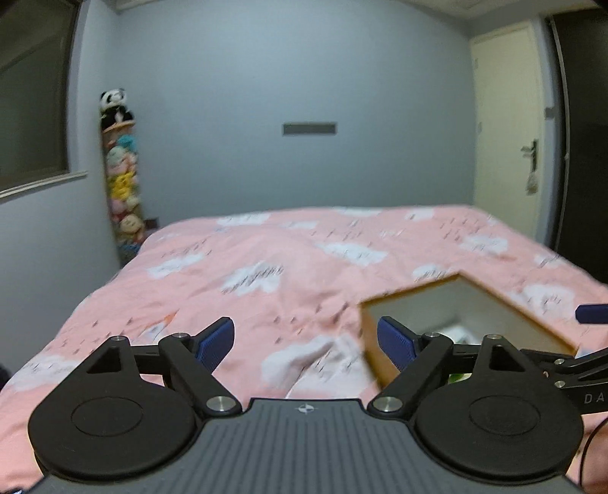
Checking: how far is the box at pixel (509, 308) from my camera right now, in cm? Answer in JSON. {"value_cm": 35.1}
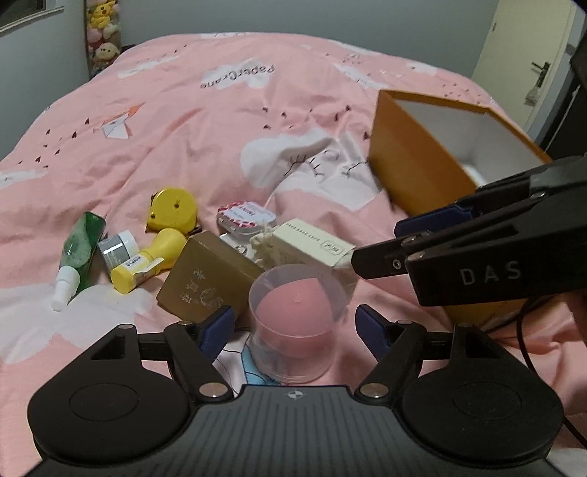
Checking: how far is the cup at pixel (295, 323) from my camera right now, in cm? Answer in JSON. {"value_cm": 15.2}
